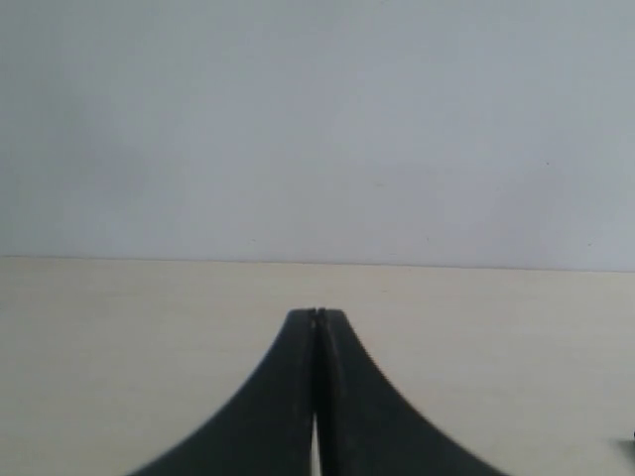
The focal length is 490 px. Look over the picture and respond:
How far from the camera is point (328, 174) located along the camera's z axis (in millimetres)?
663

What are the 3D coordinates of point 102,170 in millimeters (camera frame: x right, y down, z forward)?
(-282, -61, 650)

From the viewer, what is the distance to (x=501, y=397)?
447 millimetres

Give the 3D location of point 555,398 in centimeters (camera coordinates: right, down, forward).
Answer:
(21.7, 16.5, 44.8)

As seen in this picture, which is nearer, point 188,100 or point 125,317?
point 125,317

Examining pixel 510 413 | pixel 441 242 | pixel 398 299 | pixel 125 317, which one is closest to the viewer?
pixel 510 413

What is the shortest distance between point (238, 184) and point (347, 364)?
1.940ft

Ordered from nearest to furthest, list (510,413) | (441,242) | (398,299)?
(510,413) < (398,299) < (441,242)

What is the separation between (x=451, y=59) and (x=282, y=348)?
584mm

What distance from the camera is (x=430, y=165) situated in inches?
26.11

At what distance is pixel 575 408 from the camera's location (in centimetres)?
43.7

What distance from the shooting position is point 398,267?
0.71 metres

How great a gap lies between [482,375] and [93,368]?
1.223 feet

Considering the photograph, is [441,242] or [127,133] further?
[441,242]

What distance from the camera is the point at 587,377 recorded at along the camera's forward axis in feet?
1.57

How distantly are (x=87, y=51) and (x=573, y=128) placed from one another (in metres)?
0.62

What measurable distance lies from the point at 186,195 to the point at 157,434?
34.6 centimetres

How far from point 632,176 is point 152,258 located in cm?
68.4

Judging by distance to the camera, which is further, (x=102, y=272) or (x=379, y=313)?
(x=102, y=272)

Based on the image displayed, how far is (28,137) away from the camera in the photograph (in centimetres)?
62.9

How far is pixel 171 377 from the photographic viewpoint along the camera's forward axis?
460 millimetres

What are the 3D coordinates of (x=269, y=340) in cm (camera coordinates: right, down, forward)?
(-4.9, 13.2, 51.9)

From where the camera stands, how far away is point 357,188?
67.3cm
